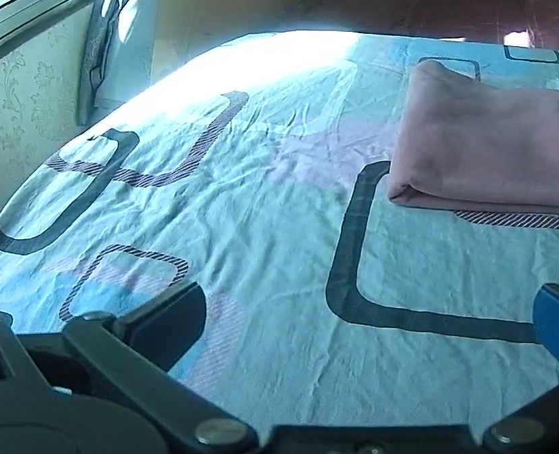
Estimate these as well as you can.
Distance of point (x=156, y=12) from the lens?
Roughly 107.6 centimetres
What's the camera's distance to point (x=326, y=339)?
Roughly 41.2 centimetres
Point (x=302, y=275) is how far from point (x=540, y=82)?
Roughly 56.0 centimetres
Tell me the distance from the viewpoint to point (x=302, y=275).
Roughly 47.1 centimetres
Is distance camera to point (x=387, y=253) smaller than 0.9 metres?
Yes
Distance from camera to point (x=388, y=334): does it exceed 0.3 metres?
Yes
